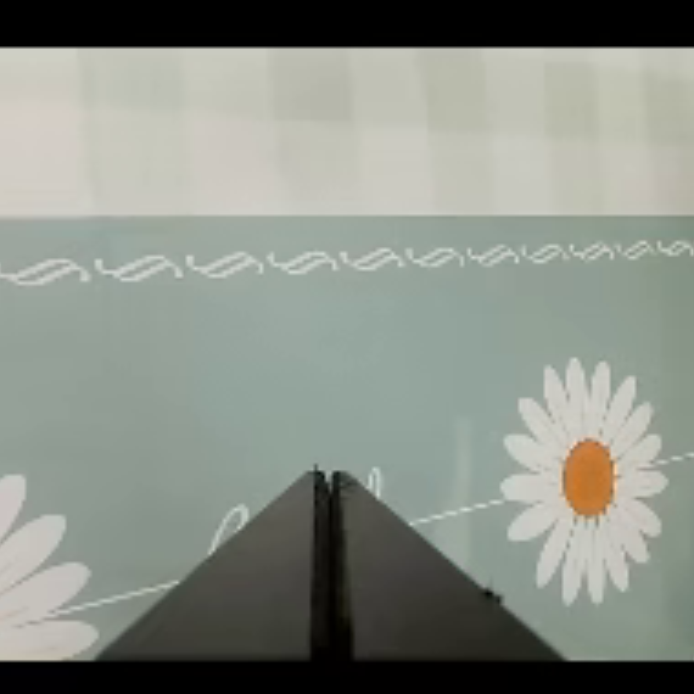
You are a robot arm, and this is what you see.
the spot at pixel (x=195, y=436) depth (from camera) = 0.324m
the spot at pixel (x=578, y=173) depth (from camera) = 0.451m
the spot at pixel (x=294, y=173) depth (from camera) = 0.357m
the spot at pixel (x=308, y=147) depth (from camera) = 0.362m
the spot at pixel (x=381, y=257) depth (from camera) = 0.379m
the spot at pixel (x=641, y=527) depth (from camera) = 0.461m
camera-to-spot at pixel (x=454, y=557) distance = 0.389m
